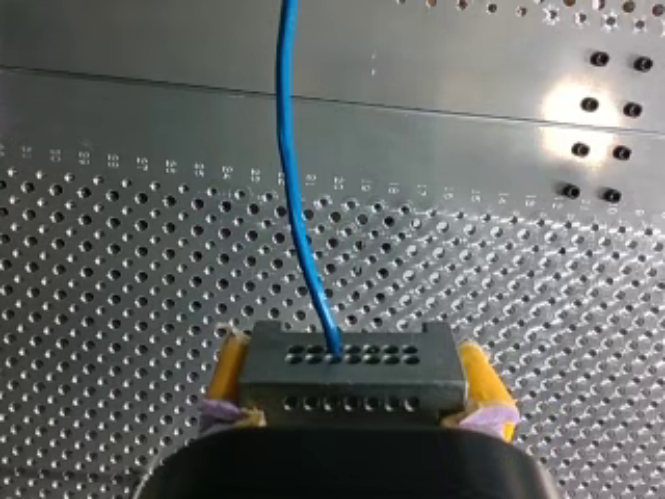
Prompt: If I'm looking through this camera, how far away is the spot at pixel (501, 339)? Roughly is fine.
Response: approximately 48 cm

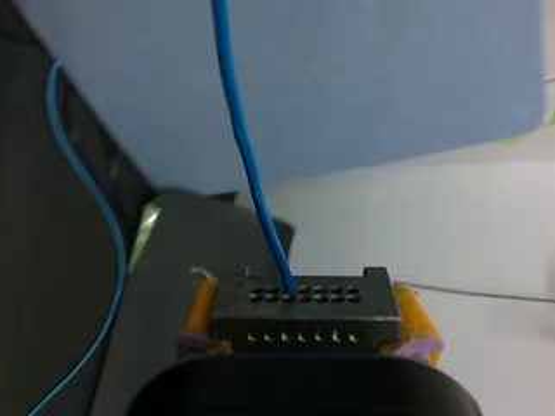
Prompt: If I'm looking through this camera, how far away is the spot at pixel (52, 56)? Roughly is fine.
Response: approximately 77 cm

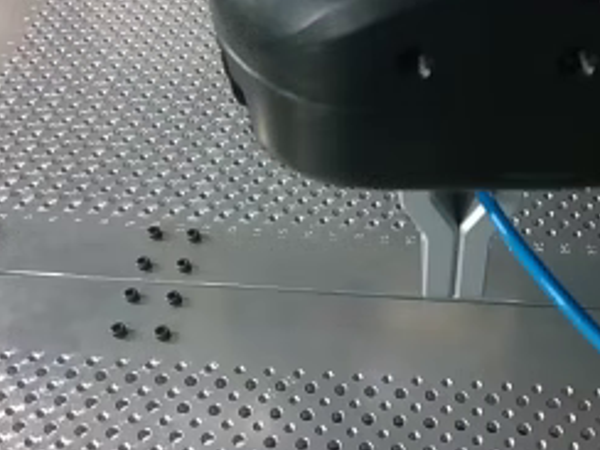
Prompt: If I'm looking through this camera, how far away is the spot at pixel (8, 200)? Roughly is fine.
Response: approximately 63 cm

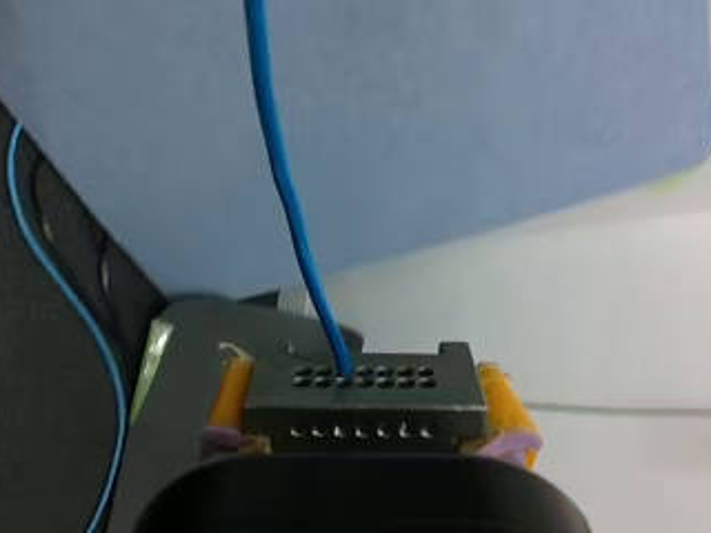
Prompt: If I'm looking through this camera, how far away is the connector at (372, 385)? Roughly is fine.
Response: approximately 12 cm

